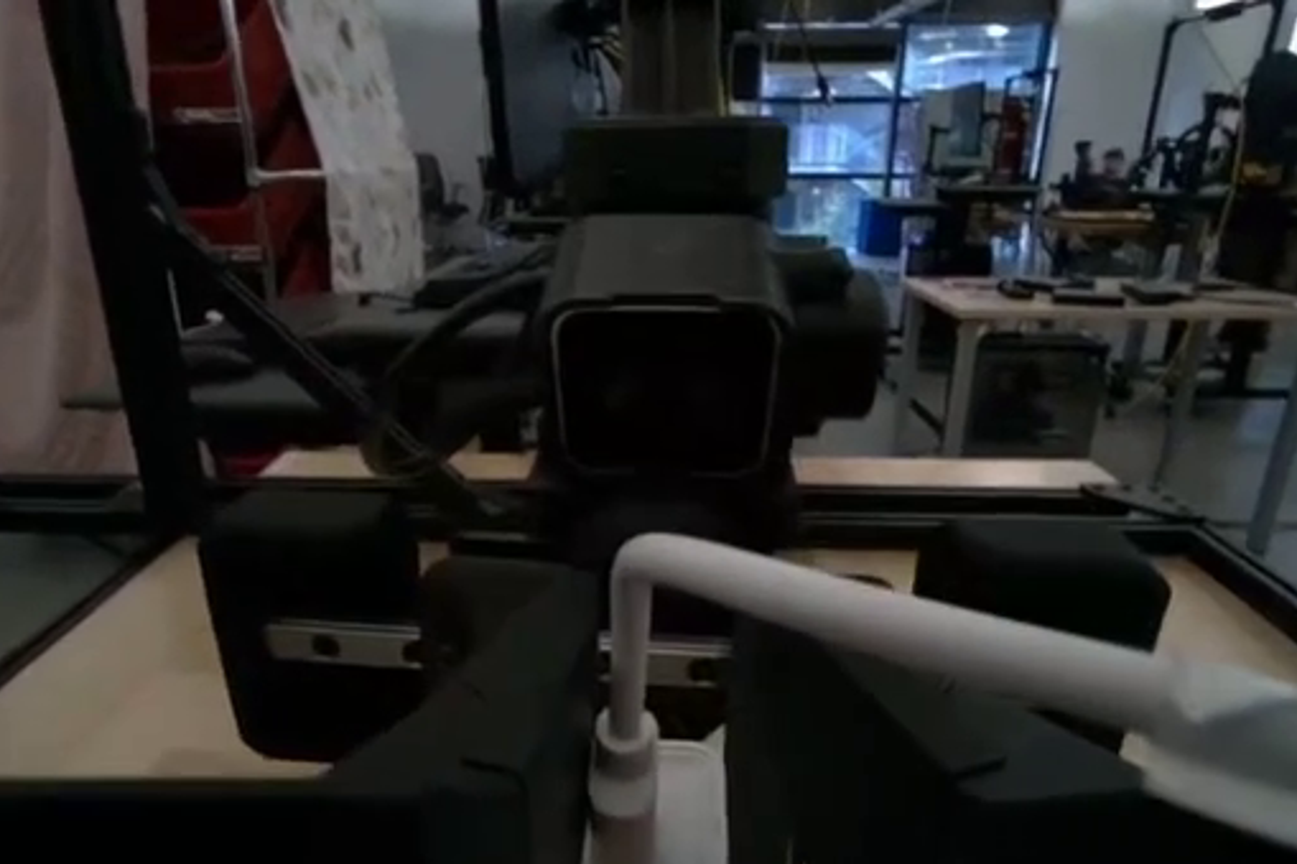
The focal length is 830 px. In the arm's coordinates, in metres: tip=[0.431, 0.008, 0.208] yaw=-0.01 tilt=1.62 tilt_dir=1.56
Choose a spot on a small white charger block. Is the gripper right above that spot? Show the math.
Small white charger block: at (694, 855)
Spot straight below the gripper: (670, 780)
Gap right in the image: about 0.003 m
Gap up in the image: about -0.010 m
Image right, in the arm's axes = (cos(yaw), sin(yaw)) = (cos(-0.01), sin(-0.01)) = (1.000, -0.010)
Image up, in the arm's axes = (-sin(yaw), cos(yaw)) = (0.010, 1.000)
Move = gap right * image right + gap up * image up = 0.003 * (1.000, -0.010) + (-0.010) * (0.010, 1.000) = (0.003, -0.010) m
Target = tip + move = (0.431, 0.008) + (0.003, -0.010) = (0.434, -0.002) m
Distance to move = sqrt(0.003^2 + (-0.010)^2) = 0.010 m
Lined up (within 0.02 m)? 0.010 < 0.02, so yes
